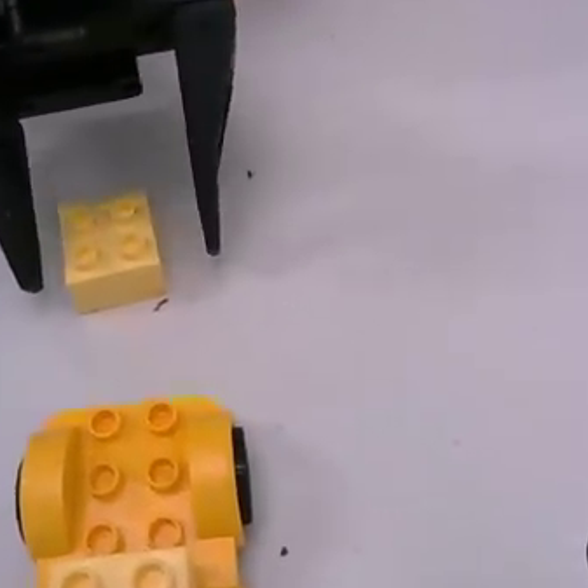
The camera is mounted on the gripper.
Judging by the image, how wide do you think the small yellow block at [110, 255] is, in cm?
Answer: 3.0
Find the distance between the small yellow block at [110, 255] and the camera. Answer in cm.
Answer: 22.9
